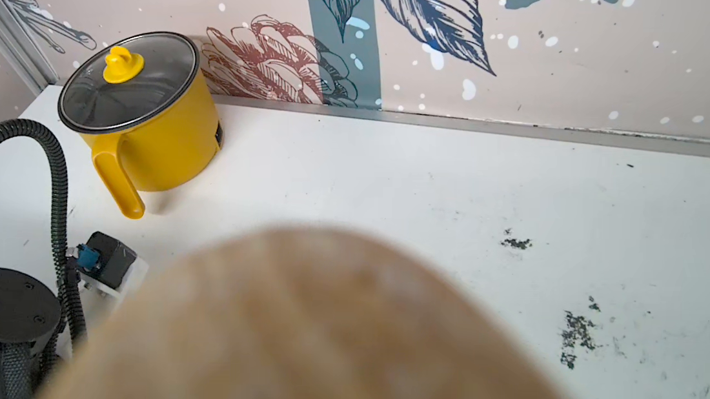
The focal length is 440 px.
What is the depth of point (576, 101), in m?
0.514
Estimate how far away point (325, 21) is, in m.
0.554
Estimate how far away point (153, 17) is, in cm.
64.2
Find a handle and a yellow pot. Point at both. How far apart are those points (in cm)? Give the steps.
Handle: at (108, 164), depth: about 46.4 cm
Yellow pot: at (133, 100), depth: about 48.6 cm
Gap across the image: about 7.0 cm
Depth gap = 48.6 - 46.4 = 2.2 cm
Distance = sqrt(gap across the image^2 + depth gap^2) = sqrt(7.0^2 + 2.2^2) = 7.3 cm
